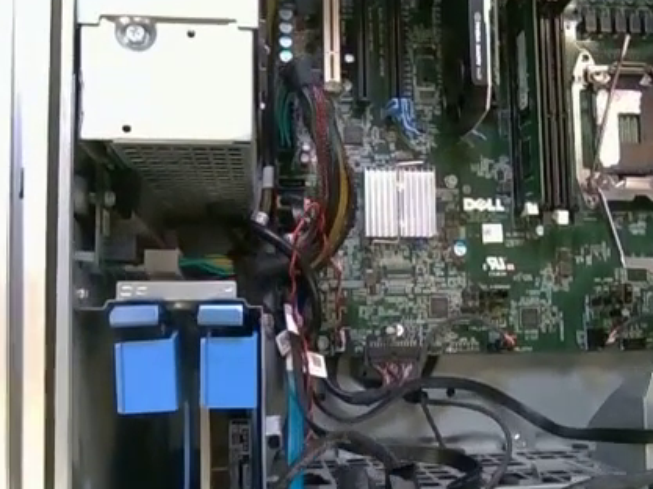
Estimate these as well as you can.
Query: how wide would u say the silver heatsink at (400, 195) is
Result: ~43 mm
